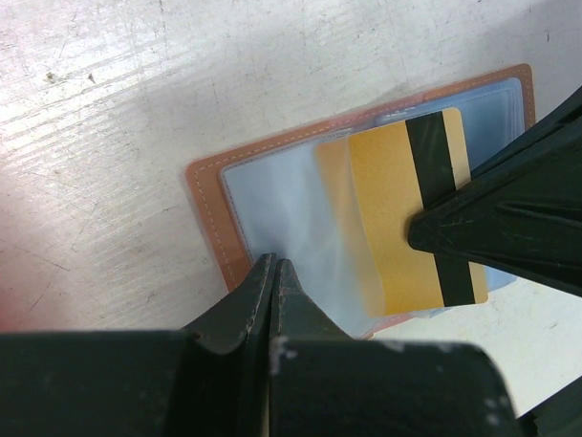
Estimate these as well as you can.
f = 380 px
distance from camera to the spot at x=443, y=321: 19.7 cm
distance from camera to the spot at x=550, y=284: 12.7 cm
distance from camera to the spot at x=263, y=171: 14.5 cm
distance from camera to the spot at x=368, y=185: 14.9 cm
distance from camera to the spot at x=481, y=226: 13.4 cm
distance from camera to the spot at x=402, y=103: 15.8 cm
